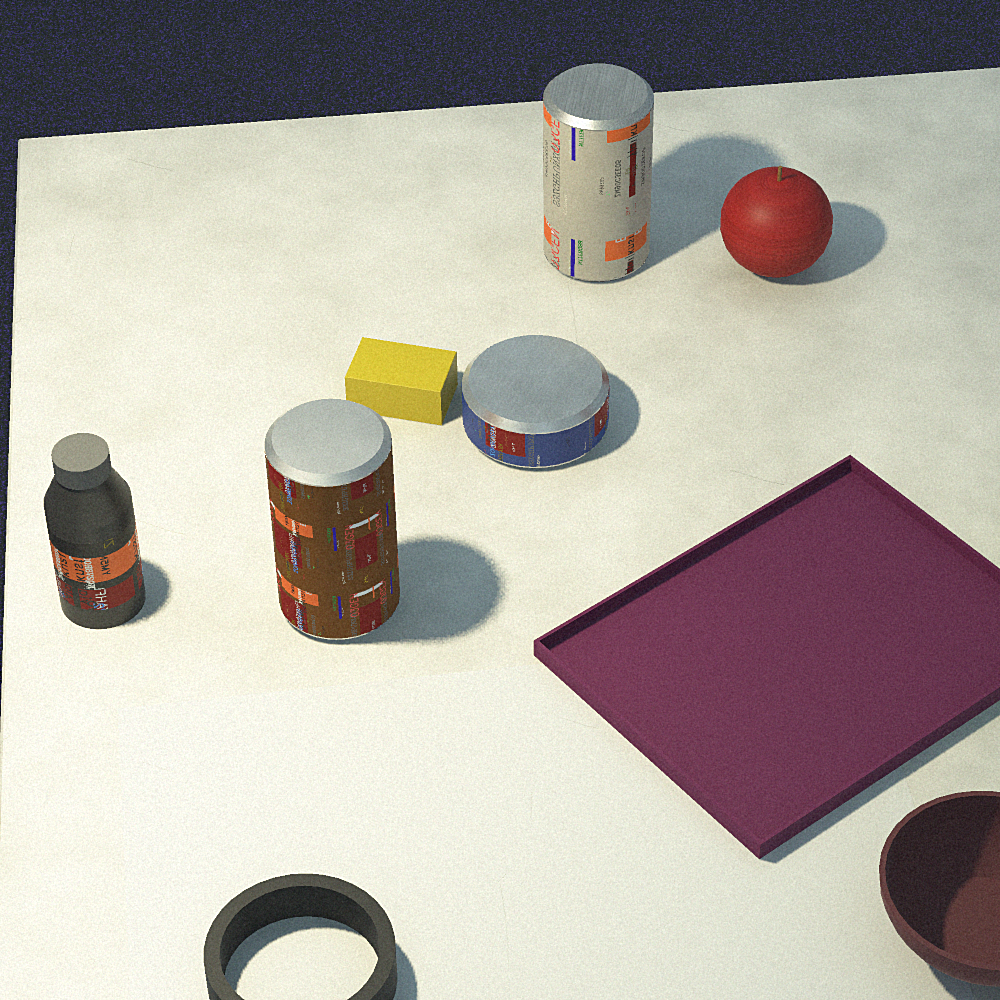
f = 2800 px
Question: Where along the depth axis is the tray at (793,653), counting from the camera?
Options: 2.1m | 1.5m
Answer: 1.5m

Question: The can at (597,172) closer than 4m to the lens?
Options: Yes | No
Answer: Yes

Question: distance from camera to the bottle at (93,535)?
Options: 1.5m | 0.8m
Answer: 1.5m

